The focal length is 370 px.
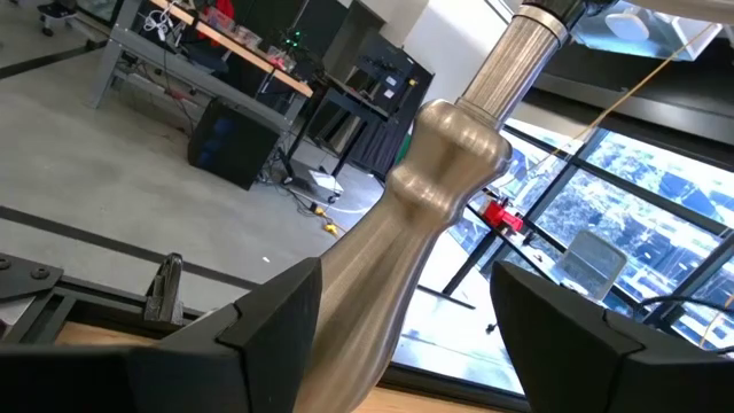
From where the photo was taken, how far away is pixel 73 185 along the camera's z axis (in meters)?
1.669

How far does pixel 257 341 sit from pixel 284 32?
311.5 cm

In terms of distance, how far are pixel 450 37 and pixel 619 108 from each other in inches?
85.58

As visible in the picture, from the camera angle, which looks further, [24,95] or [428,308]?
[428,308]

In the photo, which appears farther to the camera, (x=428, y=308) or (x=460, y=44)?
(x=460, y=44)

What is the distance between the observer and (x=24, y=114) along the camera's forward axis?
6.251 ft

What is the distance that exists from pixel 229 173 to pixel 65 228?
1220mm

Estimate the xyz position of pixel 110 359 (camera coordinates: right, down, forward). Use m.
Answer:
(-0.025, 0.014, 0.035)

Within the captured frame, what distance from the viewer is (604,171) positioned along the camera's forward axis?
12.551 ft

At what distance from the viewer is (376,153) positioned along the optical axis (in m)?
5.003

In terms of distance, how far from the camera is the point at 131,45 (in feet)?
7.340

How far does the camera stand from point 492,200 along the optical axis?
274.8 centimetres

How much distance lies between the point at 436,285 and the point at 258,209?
162.9 centimetres

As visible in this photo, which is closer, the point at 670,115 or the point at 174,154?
the point at 174,154

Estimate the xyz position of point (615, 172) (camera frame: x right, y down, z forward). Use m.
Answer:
(2.485, -0.384, 3.736)

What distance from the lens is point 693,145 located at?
3.234 meters

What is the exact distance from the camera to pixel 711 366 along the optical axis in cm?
4.5
